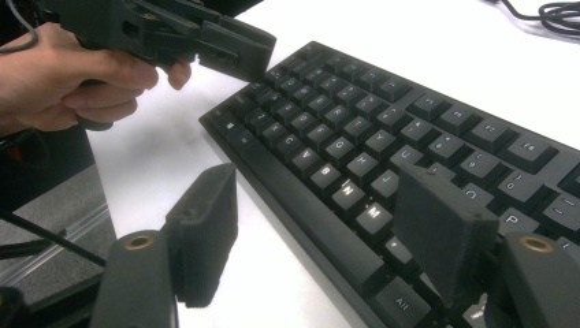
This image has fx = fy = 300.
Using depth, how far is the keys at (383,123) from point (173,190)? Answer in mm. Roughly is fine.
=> 159
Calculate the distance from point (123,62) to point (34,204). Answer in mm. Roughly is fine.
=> 1551
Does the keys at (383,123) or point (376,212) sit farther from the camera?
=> keys at (383,123)
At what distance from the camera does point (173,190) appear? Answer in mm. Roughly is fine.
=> 226
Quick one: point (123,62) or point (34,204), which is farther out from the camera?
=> point (34,204)
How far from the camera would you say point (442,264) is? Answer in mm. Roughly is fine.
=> 73
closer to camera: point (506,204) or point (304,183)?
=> point (506,204)
